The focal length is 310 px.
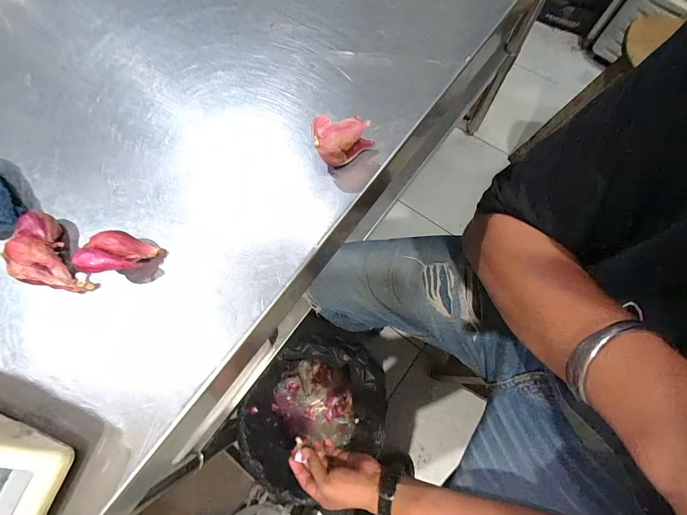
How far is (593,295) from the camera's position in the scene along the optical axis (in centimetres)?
22.2

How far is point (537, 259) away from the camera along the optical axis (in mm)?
264

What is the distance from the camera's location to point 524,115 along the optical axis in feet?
3.931

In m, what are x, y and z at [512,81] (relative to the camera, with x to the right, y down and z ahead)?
(0.672, -0.701, 1.225)

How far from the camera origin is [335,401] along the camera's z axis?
79.7cm

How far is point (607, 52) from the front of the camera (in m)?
1.161

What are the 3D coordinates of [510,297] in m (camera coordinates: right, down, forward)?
(0.147, 0.035, 0.271)

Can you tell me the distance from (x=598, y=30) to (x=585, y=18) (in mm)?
65

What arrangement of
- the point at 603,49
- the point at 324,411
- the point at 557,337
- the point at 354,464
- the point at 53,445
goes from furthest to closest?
the point at 603,49 > the point at 324,411 > the point at 354,464 > the point at 557,337 > the point at 53,445

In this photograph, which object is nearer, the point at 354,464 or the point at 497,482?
the point at 497,482

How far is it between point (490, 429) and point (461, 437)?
0.536m

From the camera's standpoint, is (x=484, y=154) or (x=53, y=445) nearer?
(x=53, y=445)

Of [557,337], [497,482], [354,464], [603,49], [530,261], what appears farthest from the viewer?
[603,49]

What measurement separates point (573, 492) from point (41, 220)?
590 mm

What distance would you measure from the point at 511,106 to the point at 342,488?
1364 mm

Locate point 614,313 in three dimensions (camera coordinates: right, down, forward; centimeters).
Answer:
(18.0, 3.7, 20.5)

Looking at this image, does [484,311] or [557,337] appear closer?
[557,337]

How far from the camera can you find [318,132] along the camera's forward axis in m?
0.204

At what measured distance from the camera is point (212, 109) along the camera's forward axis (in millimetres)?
570

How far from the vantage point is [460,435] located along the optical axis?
2.908ft

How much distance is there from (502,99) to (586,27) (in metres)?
0.423

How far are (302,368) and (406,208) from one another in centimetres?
66.7

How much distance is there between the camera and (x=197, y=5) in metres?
0.413
